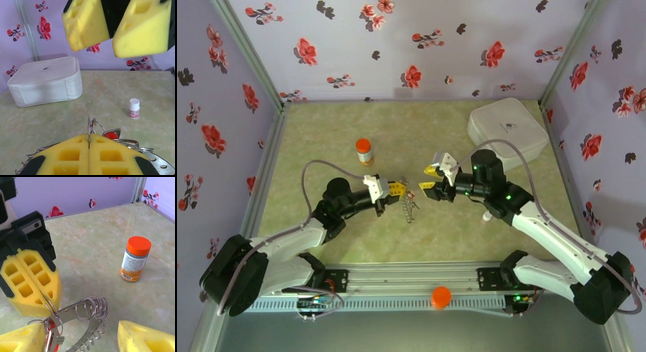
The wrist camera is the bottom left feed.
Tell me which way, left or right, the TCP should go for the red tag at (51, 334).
left

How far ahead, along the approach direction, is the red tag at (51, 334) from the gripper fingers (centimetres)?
4.1

